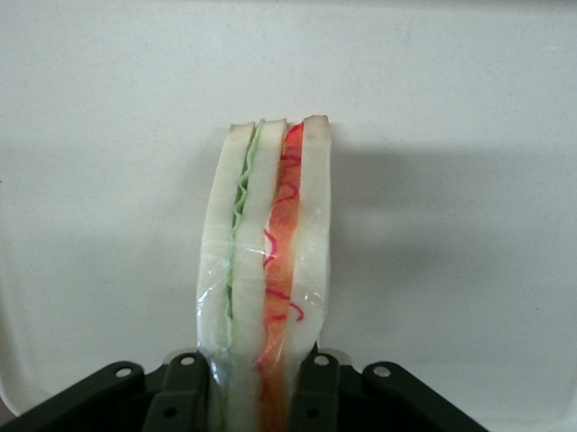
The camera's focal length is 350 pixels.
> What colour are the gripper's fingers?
The gripper's fingers are black.
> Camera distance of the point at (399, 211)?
190mm.
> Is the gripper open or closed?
closed around the sandwich
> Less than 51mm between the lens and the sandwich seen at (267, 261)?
No.
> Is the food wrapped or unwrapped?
wrapped in clear plastic
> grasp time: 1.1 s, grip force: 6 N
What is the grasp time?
1.1 s
